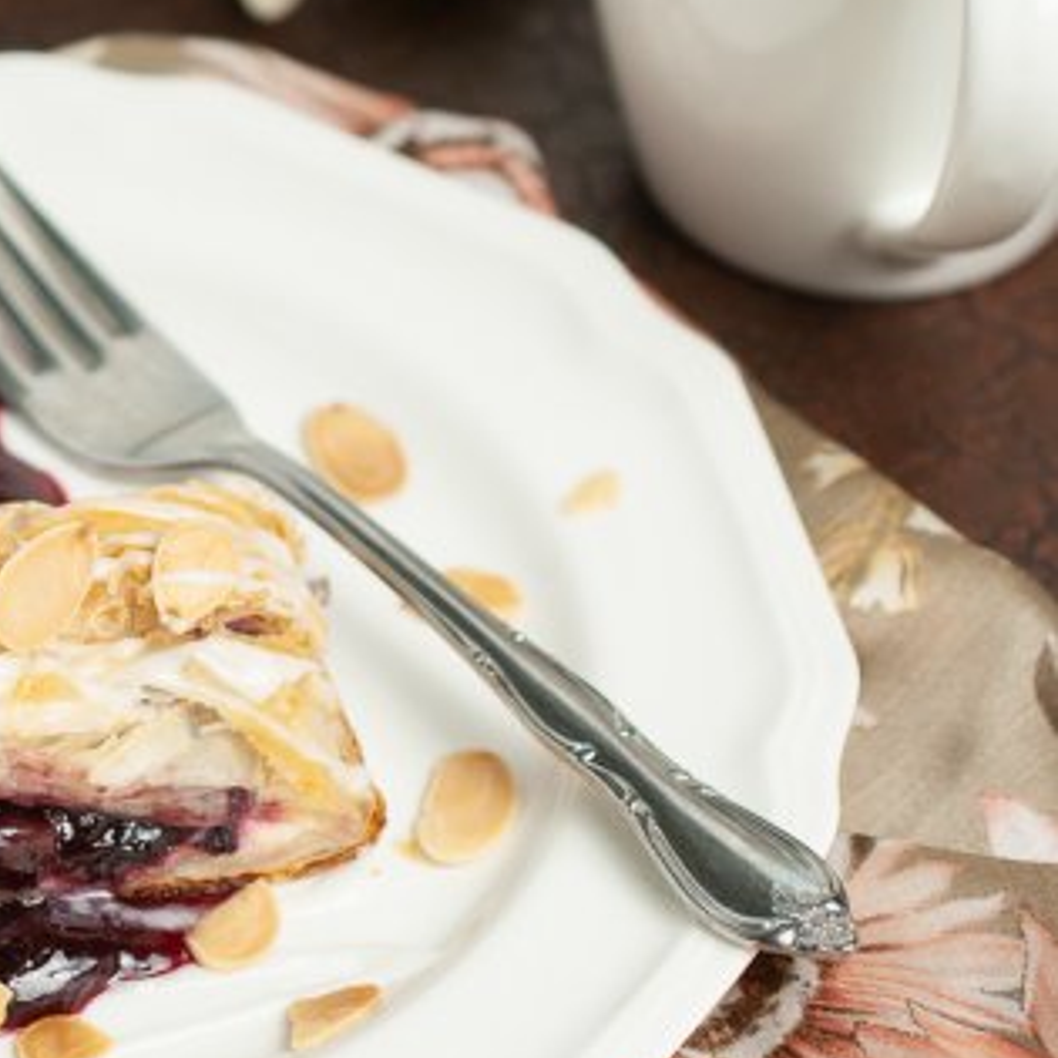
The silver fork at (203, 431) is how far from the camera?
The estimated depth of the silver fork at (203, 431) from the camera is 59.7 cm.
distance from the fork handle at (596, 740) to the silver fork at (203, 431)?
The segment joining the fork handle at (596, 740) and the silver fork at (203, 431) has a length of 8.5 cm.
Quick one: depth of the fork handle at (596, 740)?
From the viewpoint of this photo, the fork handle at (596, 740) is 54.0 cm away.
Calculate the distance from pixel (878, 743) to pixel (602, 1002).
Going straight from pixel (878, 743) to pixel (602, 1002) covers 6.3 cm.
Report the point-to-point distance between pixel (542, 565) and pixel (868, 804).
Going straight from pixel (542, 565) to pixel (868, 804) covers 5.9 cm.
